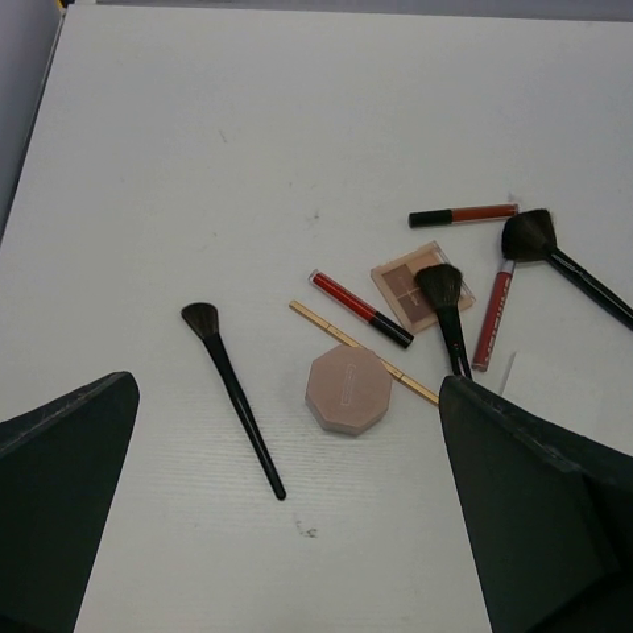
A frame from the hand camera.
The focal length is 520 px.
If the black-capped tube near (462, 212) tows the tan pencil near (323, 323) behind it, which way is the pair heading in the image, right or left?
Answer:
right
Suppose a check flags an error unless the red pencil near (360, 309) sits right of the gripper from the camera's view. Would the check pass?
Answer:
yes
After mirroring the image left-to-right, is the black-capped tube near (462, 212) on the left or right side?
Answer:
left
Rotate the picture so its right edge becomes the top. Is the pink compact near (348, 391) now below or above the red tube near (493, 317)?
Answer:
below
For the red tube near (493, 317) to come early in a sideways sweep across the picture, which side should the sweep start on, right or left?
Answer:
right
